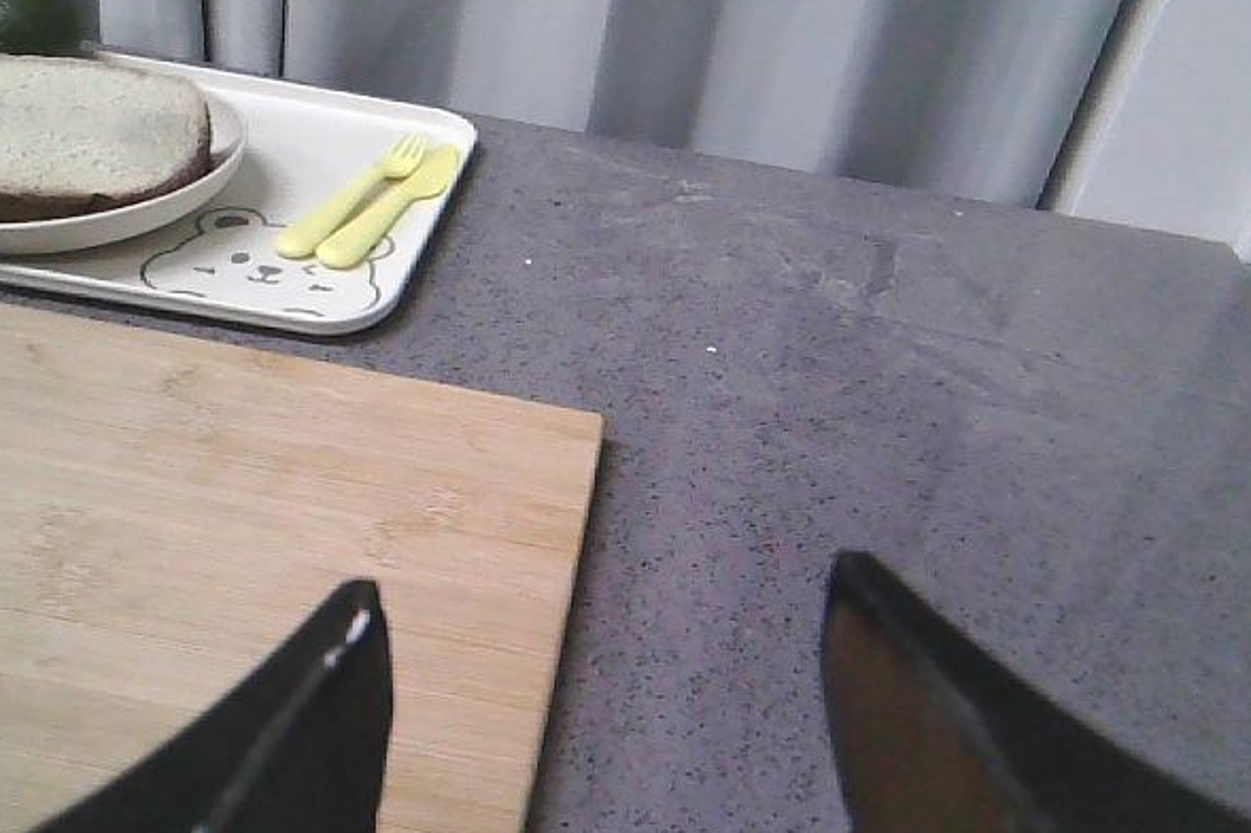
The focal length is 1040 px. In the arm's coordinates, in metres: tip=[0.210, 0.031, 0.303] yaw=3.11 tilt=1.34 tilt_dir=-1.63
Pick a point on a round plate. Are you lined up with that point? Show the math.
Round plate: at (98, 228)
Going straight down, the gripper lands: below the image
Gap right in the image ≈ -0.222 m
Gap up in the image ≈ 0.359 m
Image right, in the arm's axes = (cos(yaw), sin(yaw)) = (cos(3.11), sin(3.11)) = (-1.000, 0.032)
Image up, in the arm's axes = (-sin(yaw), cos(yaw)) = (-0.032, -1.000)
Move = gap right × image right + gap up × image up = -0.222 × (-1.000, 0.032) + 0.359 × (-0.032, -1.000) = (0.211, -0.366) m
Goal = tip + move = (0.210, 0.031) + (0.211, -0.366) = (0.421, -0.335) m
Distance to move = √(0.211² + (-0.366)²) = 0.422 m
Lined up (within 0.02 m)? 0.422 ≥ 0.02, so no
